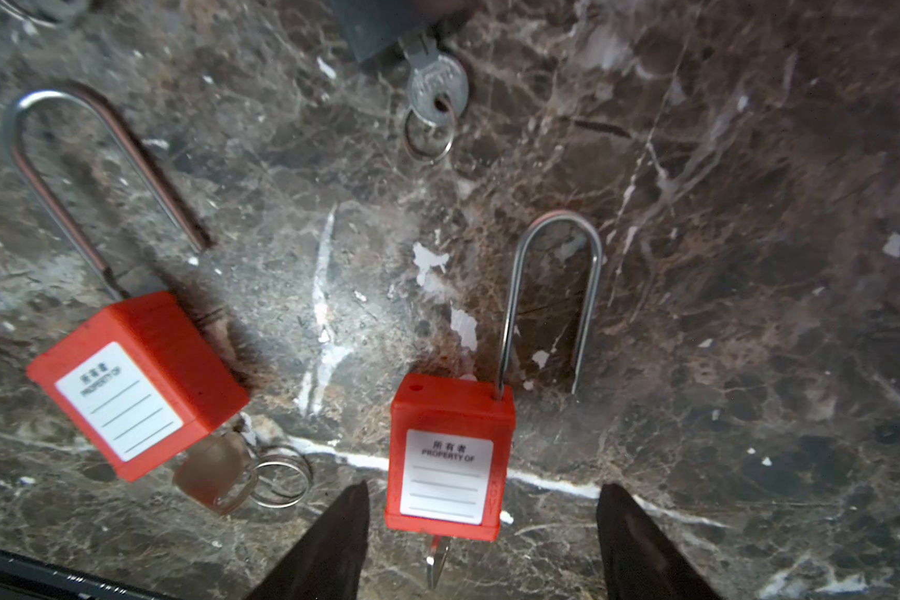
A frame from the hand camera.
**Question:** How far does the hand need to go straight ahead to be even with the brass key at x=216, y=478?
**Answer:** Close to 2.2 cm.

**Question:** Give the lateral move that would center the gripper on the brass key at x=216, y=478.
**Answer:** 9.0 cm to the left, approximately.

